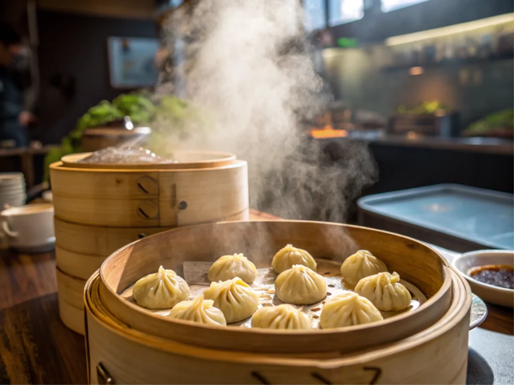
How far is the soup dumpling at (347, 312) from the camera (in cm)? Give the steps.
Edge pixels: (319, 324), (381, 313)
Actual span ≈ 4.6 cm
Span in the image = sqrt((381 - 319)^2 + (324 - 313)^2) = 63 px
Focal length ≈ 460 px
Distance from the camera = focal length * actual span / span in the image = 460 * 4.6 / 63 = 33.6 cm
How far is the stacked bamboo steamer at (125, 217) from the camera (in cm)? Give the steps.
Edge pixels: (53, 207), (249, 207)
Actual span ≈ 19.2 cm
Span in the image = 249 - 53 = 196 px
Distance from the camera = focal length * actual span / span in the image = 460 * 19.2 / 196 = 45.1 cm
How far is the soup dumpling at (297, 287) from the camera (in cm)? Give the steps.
Edge pixels: (274, 284), (326, 284)
Actual span ≈ 4.6 cm
Span in the image = 326 - 274 = 52 px
Distance from the camera = focal length * actual span / span in the image = 460 * 4.6 / 52 = 40.7 cm
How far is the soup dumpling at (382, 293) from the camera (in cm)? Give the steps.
Edge pixels: (353, 291), (409, 291)
Actual span ≈ 4.6 cm
Span in the image = 409 - 353 = 56 px
Distance from the camera = focal length * actual span / span in the image = 460 * 4.6 / 56 = 37.8 cm
